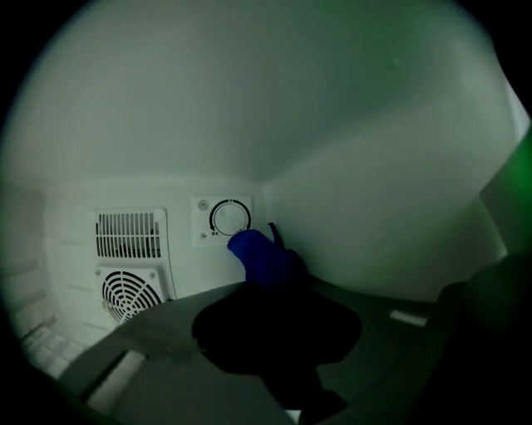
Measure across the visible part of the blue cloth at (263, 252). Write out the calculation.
Real span ~ 5.5 cm
Opposite edges: (250, 229), (285, 288)
Span in pixels = sqrt((285 - 250)**2 + (288 - 229)**2) = 69 px
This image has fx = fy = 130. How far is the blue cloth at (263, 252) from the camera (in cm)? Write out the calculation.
Distance = focal length * real span / span in pixels = 130 * 5.5 / 69 = 10.4 cm
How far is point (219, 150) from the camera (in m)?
0.09
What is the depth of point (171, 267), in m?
0.10
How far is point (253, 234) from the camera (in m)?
0.10
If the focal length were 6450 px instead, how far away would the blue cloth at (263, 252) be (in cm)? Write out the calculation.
Distance = focal length * real span / span in pixels = 6450 * 5.5 / 69 = 514.1 cm
